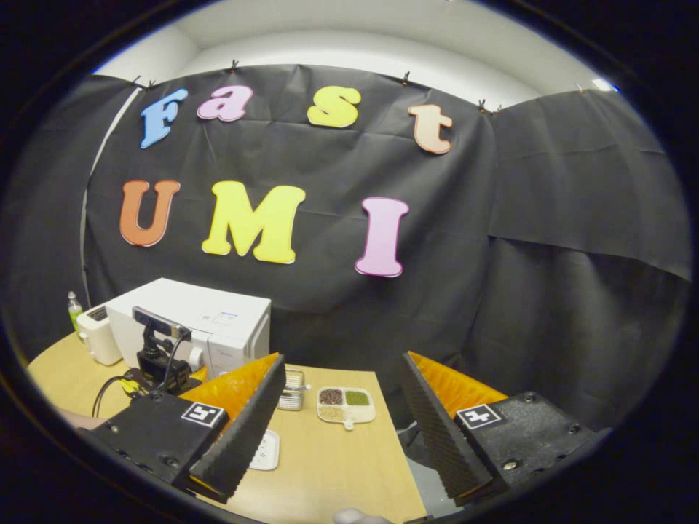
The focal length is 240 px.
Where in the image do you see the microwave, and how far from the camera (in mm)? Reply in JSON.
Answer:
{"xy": [219, 320], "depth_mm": 483}

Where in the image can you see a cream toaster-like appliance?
(98, 335)

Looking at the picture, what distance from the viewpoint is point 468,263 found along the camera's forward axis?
0.841 metres

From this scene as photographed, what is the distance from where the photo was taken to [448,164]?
0.790 meters

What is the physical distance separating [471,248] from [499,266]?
14.2 cm

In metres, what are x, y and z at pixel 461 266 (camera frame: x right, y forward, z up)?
(0.438, 0.841, -0.019)

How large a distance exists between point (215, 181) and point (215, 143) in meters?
0.184

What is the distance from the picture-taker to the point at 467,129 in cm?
78.5

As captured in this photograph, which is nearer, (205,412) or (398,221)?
(205,412)

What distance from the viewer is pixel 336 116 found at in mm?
748

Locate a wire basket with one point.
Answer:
(293, 389)

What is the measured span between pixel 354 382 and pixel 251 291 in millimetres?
501

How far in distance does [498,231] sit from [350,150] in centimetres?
67.3

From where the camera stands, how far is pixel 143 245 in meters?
0.647

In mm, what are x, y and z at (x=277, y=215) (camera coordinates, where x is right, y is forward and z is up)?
(-247, 768, 186)

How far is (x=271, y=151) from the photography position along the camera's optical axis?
73.2cm

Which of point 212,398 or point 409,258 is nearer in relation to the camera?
point 212,398

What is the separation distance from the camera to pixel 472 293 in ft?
2.800

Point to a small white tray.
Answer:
[267, 450]

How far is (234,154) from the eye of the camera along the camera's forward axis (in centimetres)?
70.9

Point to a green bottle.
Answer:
(76, 306)
